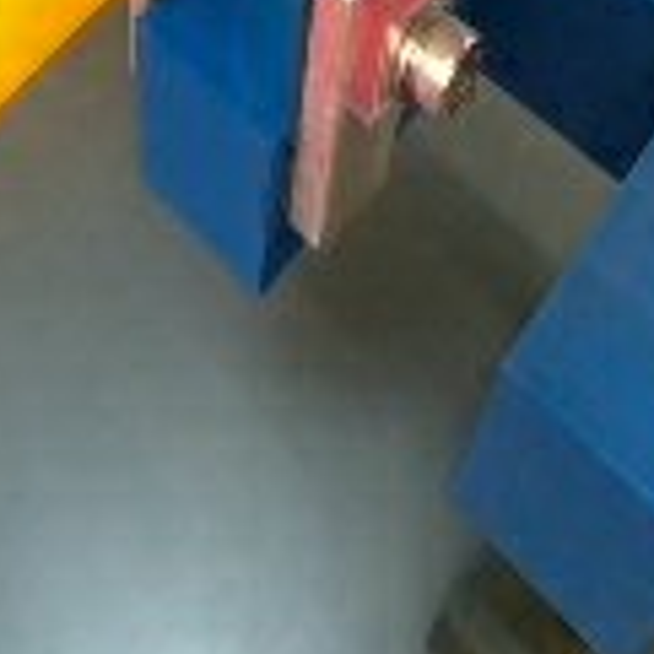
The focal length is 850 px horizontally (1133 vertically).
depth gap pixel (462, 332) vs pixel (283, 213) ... 7.6 centimetres
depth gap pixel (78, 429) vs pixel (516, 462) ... 8.6 centimetres
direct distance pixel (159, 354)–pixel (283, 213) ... 8.7 centimetres
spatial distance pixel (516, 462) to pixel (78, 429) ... 12.8 centimetres
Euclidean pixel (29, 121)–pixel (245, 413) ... 9.9 centimetres
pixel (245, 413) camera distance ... 22.0 centimetres
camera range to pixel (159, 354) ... 22.6 centimetres
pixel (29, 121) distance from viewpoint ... 24.9 centimetres
